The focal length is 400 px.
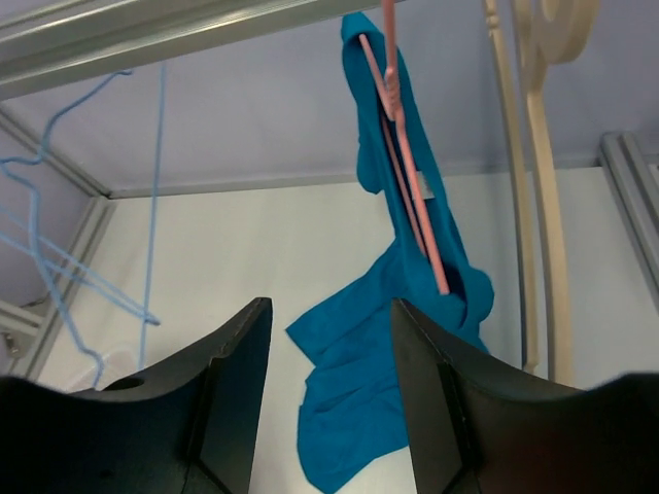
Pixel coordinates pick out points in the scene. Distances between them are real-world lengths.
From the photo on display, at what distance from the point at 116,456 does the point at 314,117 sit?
0.659 meters

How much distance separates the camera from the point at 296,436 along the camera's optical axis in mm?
557

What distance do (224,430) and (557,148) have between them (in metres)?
0.708

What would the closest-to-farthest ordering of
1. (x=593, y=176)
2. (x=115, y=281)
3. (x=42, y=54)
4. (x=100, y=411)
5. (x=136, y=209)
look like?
(x=100, y=411)
(x=42, y=54)
(x=593, y=176)
(x=115, y=281)
(x=136, y=209)

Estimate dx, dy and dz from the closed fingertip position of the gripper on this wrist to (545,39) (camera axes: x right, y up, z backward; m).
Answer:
(0.086, 0.104, -0.009)

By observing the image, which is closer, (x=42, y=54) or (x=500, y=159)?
(x=42, y=54)

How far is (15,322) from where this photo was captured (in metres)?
0.711

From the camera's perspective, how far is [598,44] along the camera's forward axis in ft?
1.611

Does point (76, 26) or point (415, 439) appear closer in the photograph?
point (415, 439)

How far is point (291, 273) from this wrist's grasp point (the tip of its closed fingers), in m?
0.545

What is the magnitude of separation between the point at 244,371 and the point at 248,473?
0.102ft

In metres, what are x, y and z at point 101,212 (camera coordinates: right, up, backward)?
(-0.522, 0.088, -0.899)

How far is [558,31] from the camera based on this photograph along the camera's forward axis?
0.472 ft

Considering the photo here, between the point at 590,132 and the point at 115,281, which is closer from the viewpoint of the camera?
the point at 590,132

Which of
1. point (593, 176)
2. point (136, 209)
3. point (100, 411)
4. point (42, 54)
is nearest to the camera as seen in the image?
point (100, 411)

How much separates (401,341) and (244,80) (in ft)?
1.949

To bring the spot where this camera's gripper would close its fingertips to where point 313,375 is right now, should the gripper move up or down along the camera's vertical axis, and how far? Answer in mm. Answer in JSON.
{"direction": "down", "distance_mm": 158}

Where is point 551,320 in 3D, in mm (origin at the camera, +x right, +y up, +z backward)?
(98, -31, -181)

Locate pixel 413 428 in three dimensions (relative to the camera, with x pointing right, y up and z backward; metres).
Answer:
(0.021, -0.046, -0.104)

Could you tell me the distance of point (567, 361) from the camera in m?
0.176

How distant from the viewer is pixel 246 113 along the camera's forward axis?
0.677 metres

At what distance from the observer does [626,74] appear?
1.704 ft

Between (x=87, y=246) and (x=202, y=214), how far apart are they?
26.9cm

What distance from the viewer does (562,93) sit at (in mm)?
558

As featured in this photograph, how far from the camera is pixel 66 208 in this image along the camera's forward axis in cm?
88.7

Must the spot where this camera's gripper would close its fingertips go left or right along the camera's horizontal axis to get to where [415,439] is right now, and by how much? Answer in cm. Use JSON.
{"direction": "right", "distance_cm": 2.2}

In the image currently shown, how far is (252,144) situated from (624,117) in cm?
59.5
